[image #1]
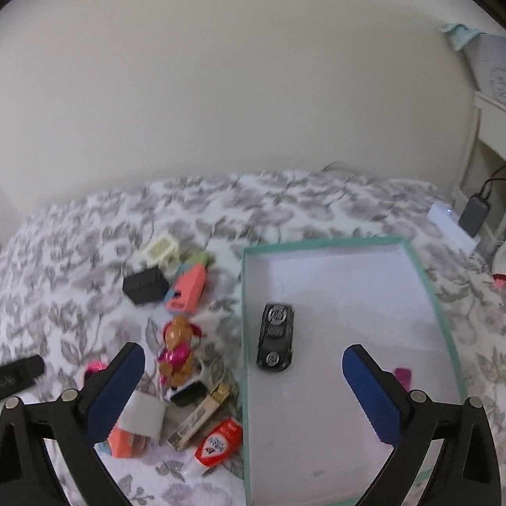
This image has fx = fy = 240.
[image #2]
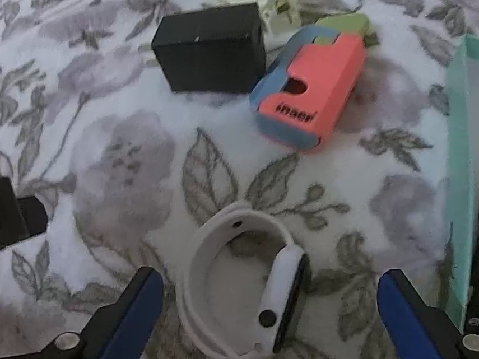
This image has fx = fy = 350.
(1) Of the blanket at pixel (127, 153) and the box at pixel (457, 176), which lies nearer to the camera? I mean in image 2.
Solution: the box
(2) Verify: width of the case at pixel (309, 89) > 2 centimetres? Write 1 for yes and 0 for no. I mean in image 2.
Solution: 1
